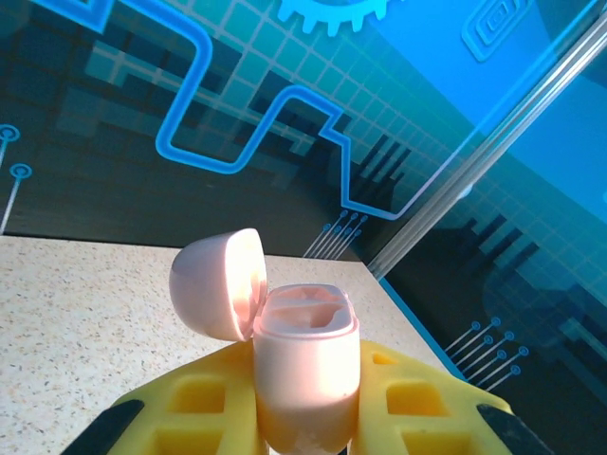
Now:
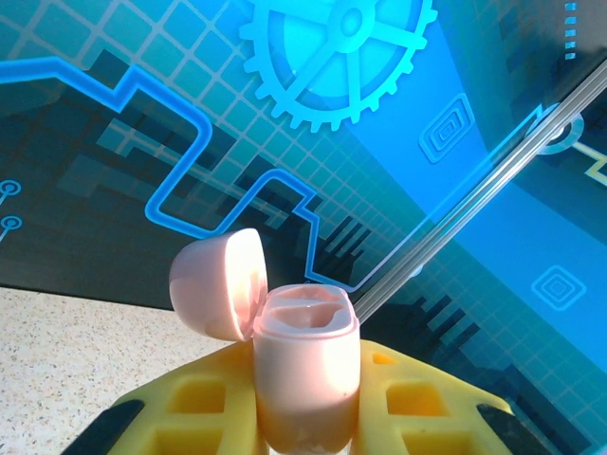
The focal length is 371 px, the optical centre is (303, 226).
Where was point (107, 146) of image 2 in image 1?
[98, 75]
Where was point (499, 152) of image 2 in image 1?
[565, 39]
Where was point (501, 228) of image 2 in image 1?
[566, 133]
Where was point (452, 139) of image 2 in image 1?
[504, 28]
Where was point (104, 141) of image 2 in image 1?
[93, 70]
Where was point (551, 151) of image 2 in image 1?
out of view
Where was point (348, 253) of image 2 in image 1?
[387, 177]
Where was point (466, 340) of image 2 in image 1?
[523, 261]
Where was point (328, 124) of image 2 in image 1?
[348, 23]
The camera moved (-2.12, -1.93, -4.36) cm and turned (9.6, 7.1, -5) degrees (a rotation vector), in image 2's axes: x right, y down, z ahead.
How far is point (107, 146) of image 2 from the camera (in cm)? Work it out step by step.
Match in image 1: (98, 75)
Lens distortion: small
With the camera's turn undone = (98, 75) rotated by (-9.6, -7.1, 5) degrees = (60, 116)
Disparity in x = 60 - 107 = -47 px
Pixels from centre = 60 - 303 = -243 px
Depth = (focal length * move right - pixels from centre * move ahead) / disparity = (371 * (-2.12) - (-243) * (-4.36)) / (-47) = (-786.52 - 1059.48) / (-47) = -1846 / (-47) = 39.3 cm
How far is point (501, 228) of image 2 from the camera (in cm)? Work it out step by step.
Match in image 1: (566, 133)
Lens distortion: small
With the camera's turn undone = (566, 133) rotated by (-9.6, -7.1, 5) degrees = (501, 220)
Disparity in y = 220 - 228 = -8 px, too small to triangulate
Depth by eye ~ 85.7 cm
